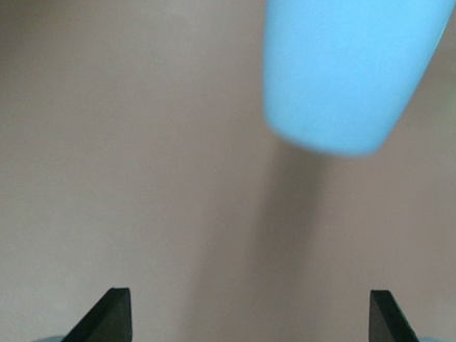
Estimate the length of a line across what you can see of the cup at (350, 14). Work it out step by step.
Physical span: about 9.7 cm
Opposite edges: (267, 4), (446, 26)
Apparent span = sqrt((446 - 267)^2 + (26 - 4)^2) = 180 px
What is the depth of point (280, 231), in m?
0.627
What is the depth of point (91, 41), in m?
0.649
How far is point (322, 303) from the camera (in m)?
0.604
